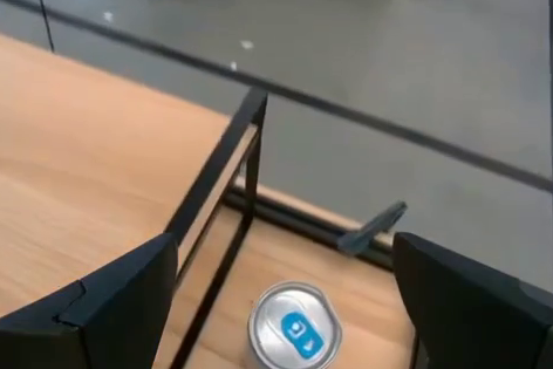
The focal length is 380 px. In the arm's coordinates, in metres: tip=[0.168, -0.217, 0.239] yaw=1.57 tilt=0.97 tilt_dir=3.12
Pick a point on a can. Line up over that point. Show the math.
Can: pixel (294, 321)
Where the gripper would land: (265, 344)
Error right in the image ≈ 0.017 m
Error up in the image ≈ 0.012 m
Image right, in the arm's axes = (cos(yaw), sin(yaw)) = (cos(1.57), sin(1.57)) = (0.001, 1.000)
Image up, in the arm's axes = (-sin(yaw), cos(yaw)) = (-1.000, 0.001)
Move = error right × image right + error up × image up = 0.017 × (0.001, 1.000) + 0.012 × (-1.000, 0.001) = (-0.012, 0.017) m
Goal = tip + move = (0.168, -0.217) + (-0.012, 0.017) = (0.156, -0.200) m
Distance to move = √((-0.012)² + 0.017²) = 0.021 m
Lined up to begin with (within 0.02 m)? 0.021 ≥ 0.02, so no
